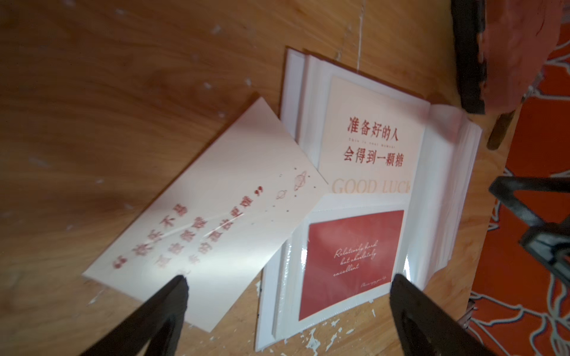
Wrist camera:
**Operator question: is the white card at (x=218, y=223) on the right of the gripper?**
No.

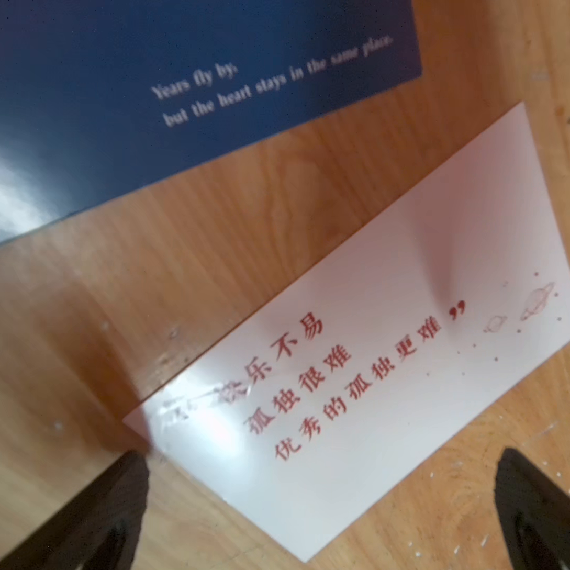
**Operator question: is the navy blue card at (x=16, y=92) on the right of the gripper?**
No.

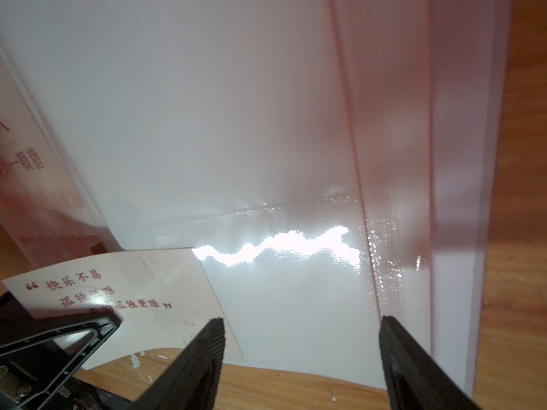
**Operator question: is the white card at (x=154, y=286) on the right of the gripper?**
No.

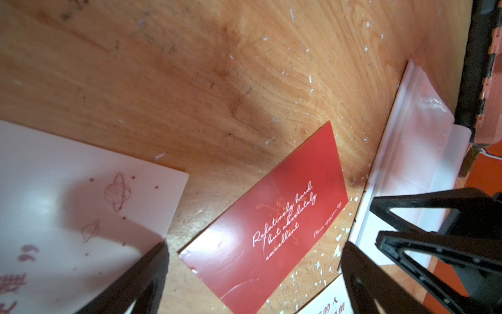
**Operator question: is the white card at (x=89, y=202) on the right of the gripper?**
No.

